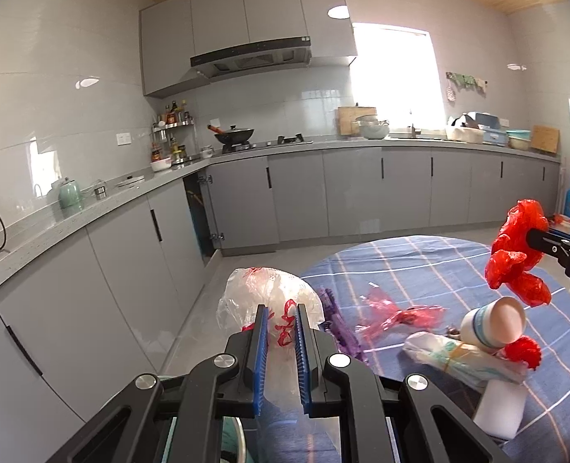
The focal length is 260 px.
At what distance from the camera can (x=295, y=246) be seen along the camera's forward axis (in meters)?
2.00

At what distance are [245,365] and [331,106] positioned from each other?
2.39 meters

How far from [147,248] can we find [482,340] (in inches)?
42.82

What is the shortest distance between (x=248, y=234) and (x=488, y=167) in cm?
218.2

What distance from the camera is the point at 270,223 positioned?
191.2 cm

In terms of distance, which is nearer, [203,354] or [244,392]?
[244,392]

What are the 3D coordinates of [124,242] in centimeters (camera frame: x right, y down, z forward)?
(-58.2, 3.0, 79.5)

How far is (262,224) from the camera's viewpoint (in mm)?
1916

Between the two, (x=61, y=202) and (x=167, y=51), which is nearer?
(x=61, y=202)

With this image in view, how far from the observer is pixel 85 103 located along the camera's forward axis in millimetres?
1078

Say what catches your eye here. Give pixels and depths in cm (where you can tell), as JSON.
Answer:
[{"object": "paper cup", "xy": [494, 321]}, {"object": "purple wrapper", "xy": [341, 329], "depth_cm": 30.8}, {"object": "white block", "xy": [500, 412]}, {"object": "red clear wrapper", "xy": [399, 315]}]

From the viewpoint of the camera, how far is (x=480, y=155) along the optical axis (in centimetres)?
163.5

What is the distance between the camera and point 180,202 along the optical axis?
1.31m

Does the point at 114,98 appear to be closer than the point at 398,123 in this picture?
Yes

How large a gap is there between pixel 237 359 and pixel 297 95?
7.783ft

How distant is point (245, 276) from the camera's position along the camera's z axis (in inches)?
5.56

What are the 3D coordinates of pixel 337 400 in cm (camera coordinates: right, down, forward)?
(1.5, 4.8, 6.0)

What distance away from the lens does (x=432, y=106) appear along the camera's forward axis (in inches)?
79.71
